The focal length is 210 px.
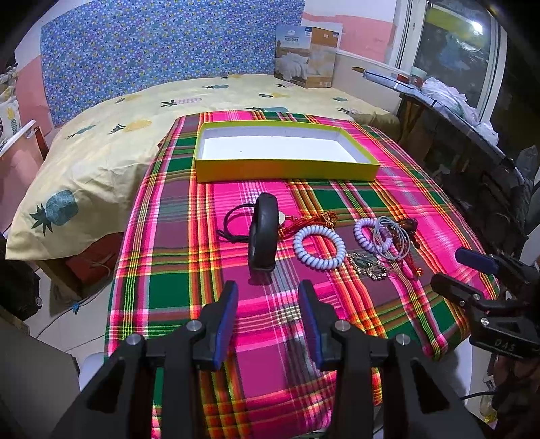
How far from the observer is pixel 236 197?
0.245m

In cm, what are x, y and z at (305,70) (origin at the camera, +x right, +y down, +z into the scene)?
(27.5, -115.7, 114.3)

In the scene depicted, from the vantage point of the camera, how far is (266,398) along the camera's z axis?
112mm

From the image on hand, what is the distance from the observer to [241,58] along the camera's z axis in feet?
3.783

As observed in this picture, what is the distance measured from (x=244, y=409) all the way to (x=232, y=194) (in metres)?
0.224

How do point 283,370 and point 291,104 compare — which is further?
point 291,104

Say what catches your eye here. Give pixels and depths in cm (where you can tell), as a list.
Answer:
- yellow box (285,169): 26.4 cm
- white coil bracelet (318,247)
- cluttered dark bench (473,135)
- black band (262,233)
- pineapple sheet (111,152): 42.6 cm

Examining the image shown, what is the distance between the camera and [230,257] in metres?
0.191

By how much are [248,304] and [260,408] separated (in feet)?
0.282

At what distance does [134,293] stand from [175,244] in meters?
0.065

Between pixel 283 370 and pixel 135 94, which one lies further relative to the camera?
pixel 135 94

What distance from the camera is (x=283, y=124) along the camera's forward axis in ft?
1.181

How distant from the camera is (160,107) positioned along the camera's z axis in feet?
2.322

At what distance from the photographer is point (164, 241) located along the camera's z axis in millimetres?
191

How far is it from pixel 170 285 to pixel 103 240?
57.9 centimetres

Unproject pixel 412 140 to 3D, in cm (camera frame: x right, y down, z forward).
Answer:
(88.1, -55.4, 93.7)

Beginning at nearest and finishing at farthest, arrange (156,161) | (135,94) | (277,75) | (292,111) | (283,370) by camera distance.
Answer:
1. (283,370)
2. (156,161)
3. (292,111)
4. (135,94)
5. (277,75)

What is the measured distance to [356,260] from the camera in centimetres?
20.3
